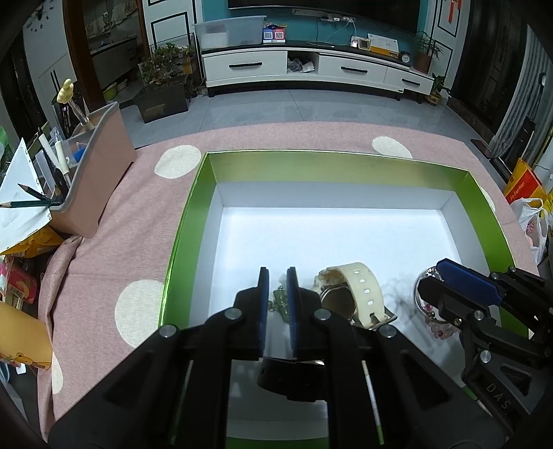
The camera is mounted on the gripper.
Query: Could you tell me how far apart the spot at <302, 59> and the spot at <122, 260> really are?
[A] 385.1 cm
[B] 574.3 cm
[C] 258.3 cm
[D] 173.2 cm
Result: [D]
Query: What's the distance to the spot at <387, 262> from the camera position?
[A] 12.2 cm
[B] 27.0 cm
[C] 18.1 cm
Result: [C]
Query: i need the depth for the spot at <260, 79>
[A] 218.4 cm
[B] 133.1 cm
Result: [B]
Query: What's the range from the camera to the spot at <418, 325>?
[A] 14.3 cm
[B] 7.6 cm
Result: [A]
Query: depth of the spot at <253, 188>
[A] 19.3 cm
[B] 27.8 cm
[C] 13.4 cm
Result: [A]
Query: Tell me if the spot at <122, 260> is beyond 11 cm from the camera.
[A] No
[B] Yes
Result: [B]
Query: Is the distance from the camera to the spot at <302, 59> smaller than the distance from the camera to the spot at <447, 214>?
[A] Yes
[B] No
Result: [B]
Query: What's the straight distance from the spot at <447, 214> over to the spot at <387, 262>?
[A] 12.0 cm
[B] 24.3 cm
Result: [A]
